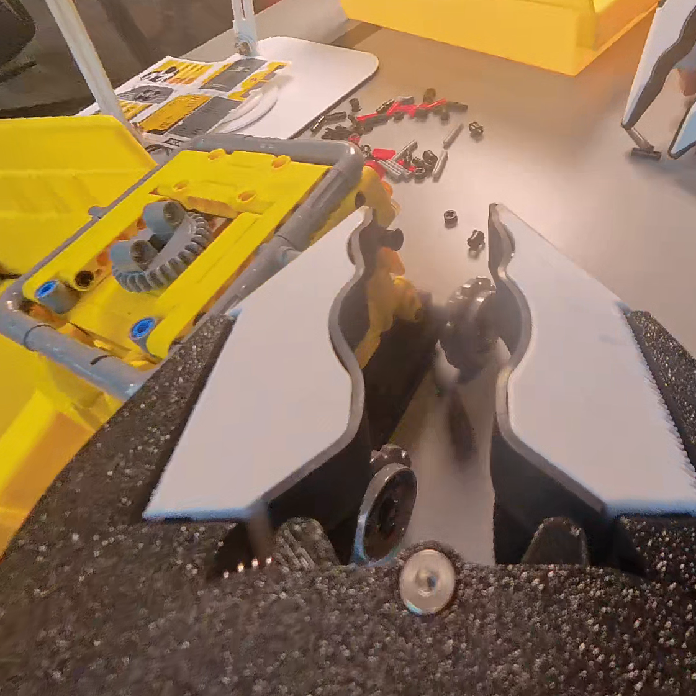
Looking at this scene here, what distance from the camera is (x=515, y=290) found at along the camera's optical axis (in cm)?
9.6

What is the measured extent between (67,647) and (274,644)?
0.87 inches

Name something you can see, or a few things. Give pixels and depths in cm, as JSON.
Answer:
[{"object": "yellow brick-built robot model", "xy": [181, 249], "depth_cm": 15.1}, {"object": "loose grey toothed wheel", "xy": [469, 320], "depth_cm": 19.3}]

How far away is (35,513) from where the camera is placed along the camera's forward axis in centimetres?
7.5

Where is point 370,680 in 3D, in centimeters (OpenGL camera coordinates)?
(0.3, -2.9, -5.1)

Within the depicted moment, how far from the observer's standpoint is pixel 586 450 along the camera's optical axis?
6.8 cm

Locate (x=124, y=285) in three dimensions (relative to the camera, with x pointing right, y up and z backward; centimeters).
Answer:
(-6.0, 1.9, -15.4)

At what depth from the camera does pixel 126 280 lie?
153 millimetres

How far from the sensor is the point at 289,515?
71 mm

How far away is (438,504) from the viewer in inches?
7.73

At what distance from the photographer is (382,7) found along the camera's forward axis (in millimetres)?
407

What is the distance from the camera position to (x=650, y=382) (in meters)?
0.075
